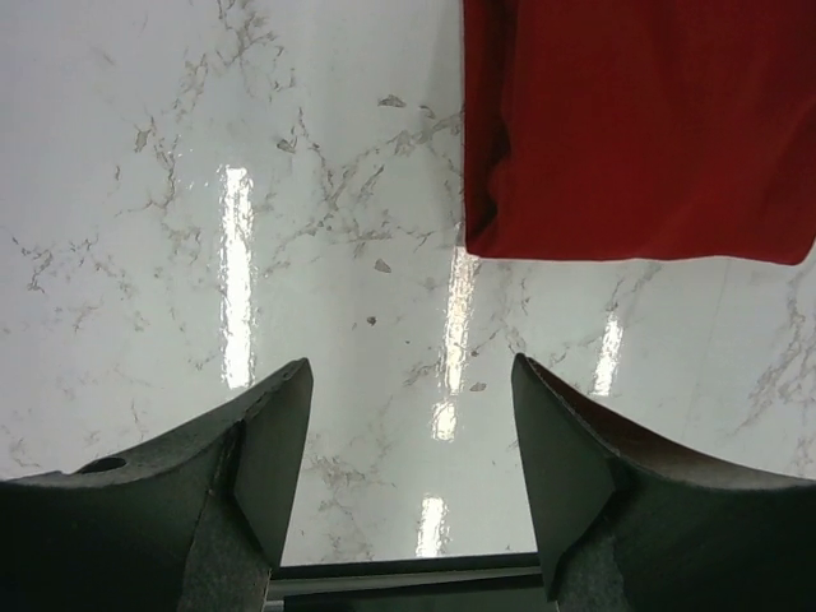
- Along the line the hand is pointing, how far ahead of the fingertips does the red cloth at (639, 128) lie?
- 156 millimeters.
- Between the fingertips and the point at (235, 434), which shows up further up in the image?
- The fingertips.
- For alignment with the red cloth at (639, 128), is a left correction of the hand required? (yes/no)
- No.
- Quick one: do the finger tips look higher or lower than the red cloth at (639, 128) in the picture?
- Lower.
